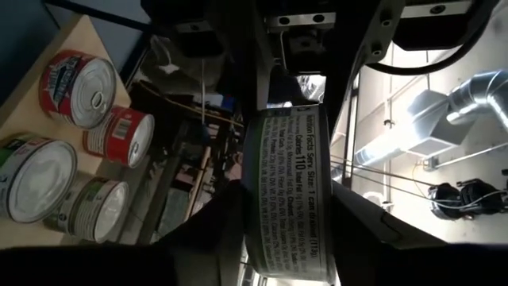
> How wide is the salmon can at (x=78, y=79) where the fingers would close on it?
8.6 centimeters
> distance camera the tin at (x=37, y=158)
23.5 centimeters
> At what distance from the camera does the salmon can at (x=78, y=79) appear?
25.9 centimeters
